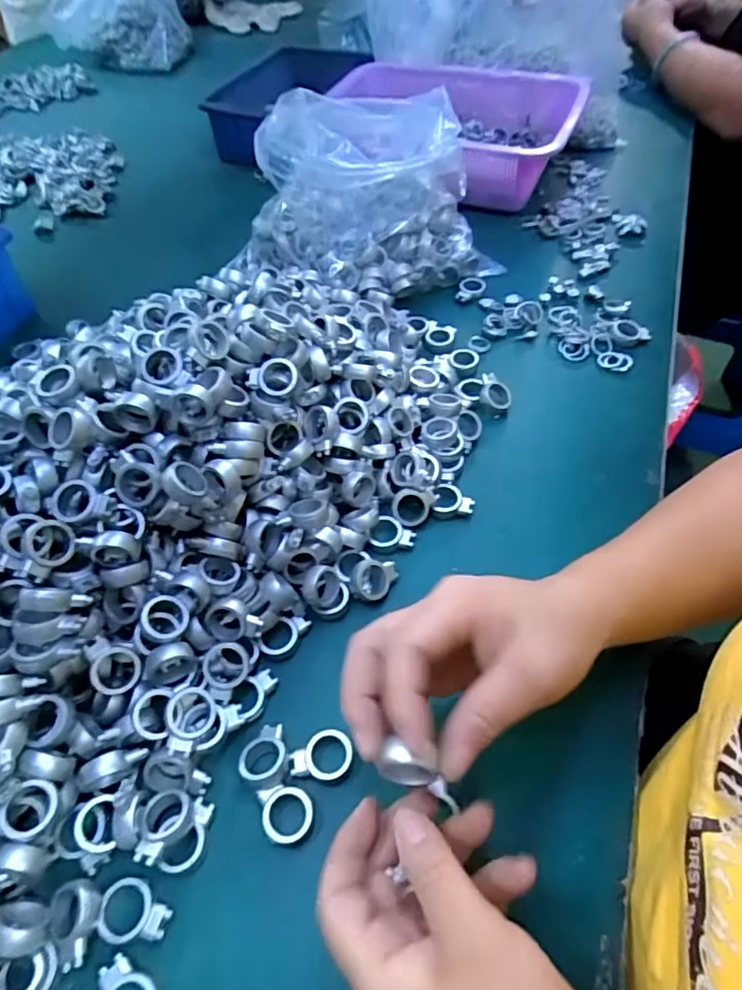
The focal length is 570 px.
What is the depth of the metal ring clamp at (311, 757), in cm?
31.1
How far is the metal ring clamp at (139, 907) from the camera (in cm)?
27.2
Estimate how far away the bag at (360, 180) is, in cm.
54.0
